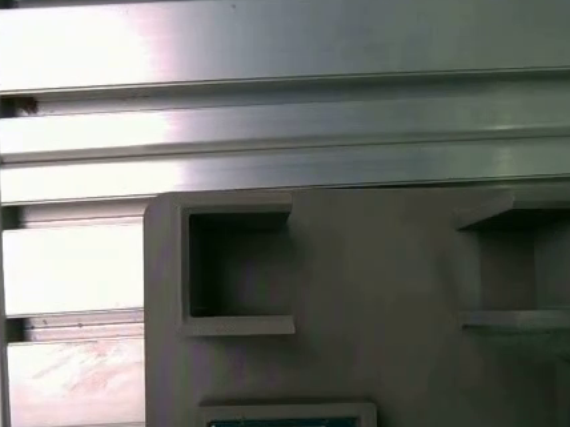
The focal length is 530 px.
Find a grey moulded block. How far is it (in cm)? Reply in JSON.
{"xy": [545, 264], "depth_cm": 17.6}
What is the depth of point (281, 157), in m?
0.189
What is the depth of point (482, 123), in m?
0.191
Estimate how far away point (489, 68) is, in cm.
19.1
